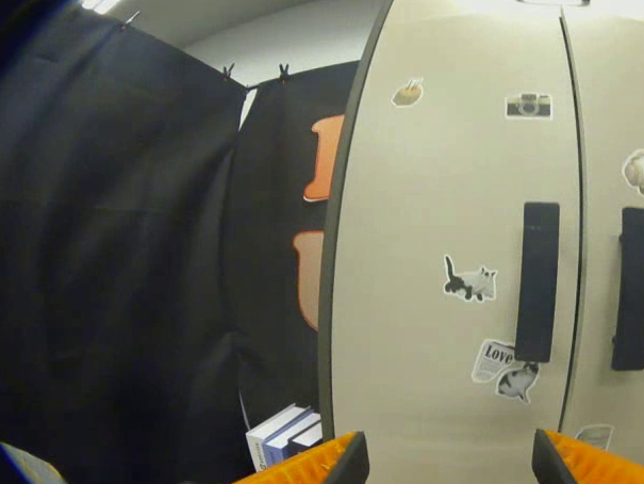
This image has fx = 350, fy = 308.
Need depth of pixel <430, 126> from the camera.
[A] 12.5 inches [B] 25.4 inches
A
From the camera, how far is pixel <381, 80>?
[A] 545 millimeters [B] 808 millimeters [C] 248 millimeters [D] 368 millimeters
D
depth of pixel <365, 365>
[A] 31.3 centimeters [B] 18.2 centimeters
A
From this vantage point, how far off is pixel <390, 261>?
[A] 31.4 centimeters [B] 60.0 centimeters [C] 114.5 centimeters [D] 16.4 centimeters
A
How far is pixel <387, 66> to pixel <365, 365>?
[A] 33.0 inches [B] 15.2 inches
B
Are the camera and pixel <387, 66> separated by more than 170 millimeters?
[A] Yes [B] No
A
